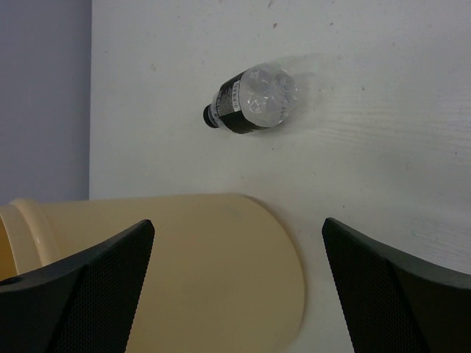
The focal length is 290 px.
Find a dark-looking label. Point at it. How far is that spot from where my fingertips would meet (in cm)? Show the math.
Where the fingertips would meet: pixel (238, 215), depth ≈ 14.9 cm
Dark-looking label: pixel (228, 104), depth ≈ 29.7 cm
Forward = object depth - fingertip depth = 29.7 - 14.9 = 14.8 cm
Right of the fingertips ≈ -1.2 cm
Down from the fingertips ≈ -9.6 cm
Total distance = √(forward² + right² + down²) = √(14.8² + (-1.2)² + (-9.6)²) = 17.7 cm
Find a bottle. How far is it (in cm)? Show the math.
Position in the image: (257, 98)
Opposite edges: (237, 75), (263, 128)
Size in pixels = √((263 - 237)² + (128 - 75)²) = 59 px
Actual size ≈ 6.0 cm
Distance from the camera = focal length · actual size / size in pixels = 290 · 6.0 / 59 = 29.5 cm
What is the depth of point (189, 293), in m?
0.21
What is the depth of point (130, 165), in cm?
58.5
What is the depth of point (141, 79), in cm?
53.5
